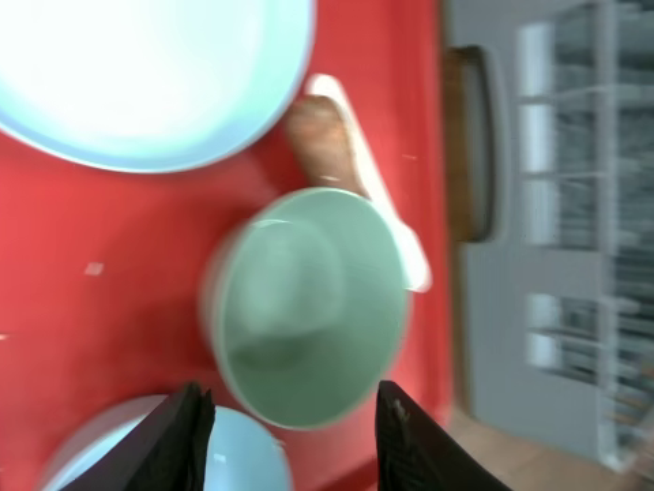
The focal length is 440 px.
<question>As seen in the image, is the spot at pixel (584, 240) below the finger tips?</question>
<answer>no</answer>
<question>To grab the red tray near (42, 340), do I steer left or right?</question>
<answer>left</answer>
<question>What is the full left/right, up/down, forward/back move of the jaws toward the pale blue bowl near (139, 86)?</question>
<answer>left 71 mm, up 49 mm and forward 145 mm</answer>
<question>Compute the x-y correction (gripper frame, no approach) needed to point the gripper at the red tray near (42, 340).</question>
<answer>left 108 mm and down 48 mm</answer>
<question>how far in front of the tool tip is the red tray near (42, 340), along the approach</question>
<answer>82 mm</answer>
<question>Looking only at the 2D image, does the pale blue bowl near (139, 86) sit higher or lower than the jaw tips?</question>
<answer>higher</answer>
